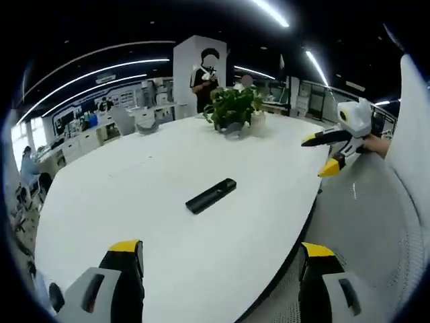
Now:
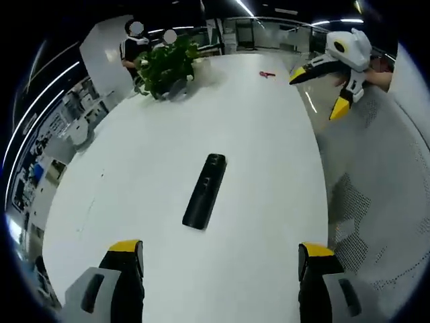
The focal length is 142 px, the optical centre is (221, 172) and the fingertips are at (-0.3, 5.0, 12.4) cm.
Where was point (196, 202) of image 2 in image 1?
[201, 198]
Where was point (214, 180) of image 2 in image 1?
[221, 193]
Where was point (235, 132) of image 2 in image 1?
[255, 173]
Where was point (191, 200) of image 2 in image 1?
[198, 196]
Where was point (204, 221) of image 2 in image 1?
[199, 210]
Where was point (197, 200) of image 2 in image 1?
[202, 198]
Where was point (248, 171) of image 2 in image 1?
[247, 198]
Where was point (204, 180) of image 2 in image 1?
[216, 190]
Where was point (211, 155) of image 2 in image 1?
[228, 178]
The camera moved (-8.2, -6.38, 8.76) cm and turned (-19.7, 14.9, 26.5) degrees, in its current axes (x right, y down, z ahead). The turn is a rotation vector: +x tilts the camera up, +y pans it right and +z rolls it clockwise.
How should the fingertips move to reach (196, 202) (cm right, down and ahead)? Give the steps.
Match in image 1: (201, 198)
Lens distortion: small
Corrected for the turn = (201, 198) rotated by (19.7, -14.9, -26.5) degrees = (166, 166)
Parallax in y = 166 - 202 = -36 px
Pixels from centre = 166 - 172 = -6 px
Depth = (focal length * move down - pixels from centre * move ahead) / parallax = (142 * (-6.38) - (-6) * 8.76) / (-36) = (-905.96 - (-52.56)) / (-36) = -853.4 / (-36) = 23.7 cm
Right of the camera ~ -4.3 cm
Down from the camera ~ 5.2 cm
From the fingertips = (right, down, depth) - fingertips = (-4.3, 5.2, 23.7) - (-0.3, 5.0, 12.4) = (-4.0, 0.2, 11.3) cm
Would the fingertips close on that exact spot? no
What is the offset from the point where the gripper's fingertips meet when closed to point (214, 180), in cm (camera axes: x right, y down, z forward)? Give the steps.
Match in image 1: (221, 193)
Lens distortion: small
Corrected for the turn = (221, 193) rotated by (19.7, -14.9, -26.5) degrees = (182, 152)
Parallax in x = 182 - 214 = -32 px
Pixels from centre = 182 - 221 = -39 px
Depth = (focal length * move right - pixels from centre * move ahead) / parallax = (142 * (-8.2) - (-39) * 8.76) / (-32) = (-1164.4 - (-341.64)) / (-32) = -822.76 / (-32) = 25.7 cm
Right of the camera = (x - centre x) * depth / focal length = (214 - 221) * 25.7 / 142 = -1.3 cm
Down from the camera = (y - centre y) * depth / focal length = (180 - 172) * 25.7 / 142 = 1.4 cm
From the fingertips = (right, down, depth) - fingertips = (-1.3, 1.4, 25.7) - (-0.3, 5.0, 12.4) = (-1.0, -3.6, 13.3) cm
Would the fingertips close on that exact spot? no
